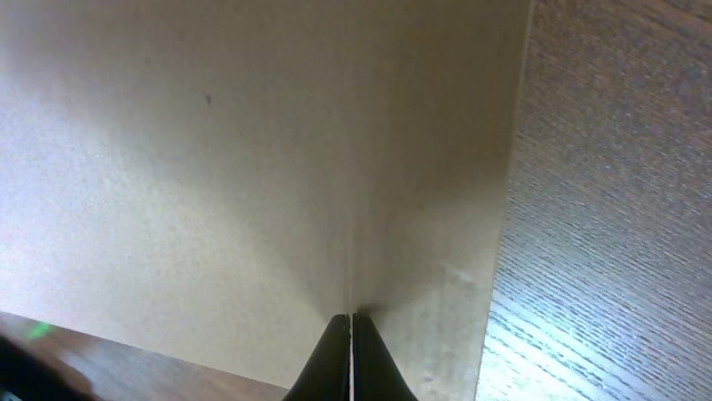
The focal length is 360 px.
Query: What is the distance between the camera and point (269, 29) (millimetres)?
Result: 179 mm
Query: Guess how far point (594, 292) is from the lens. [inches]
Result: 7.0 in
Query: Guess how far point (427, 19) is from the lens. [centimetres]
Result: 15.9 cm
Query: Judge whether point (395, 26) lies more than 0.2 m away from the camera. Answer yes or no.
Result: No
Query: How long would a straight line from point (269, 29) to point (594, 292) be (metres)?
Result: 0.207 m
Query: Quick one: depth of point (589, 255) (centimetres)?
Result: 17.2 cm
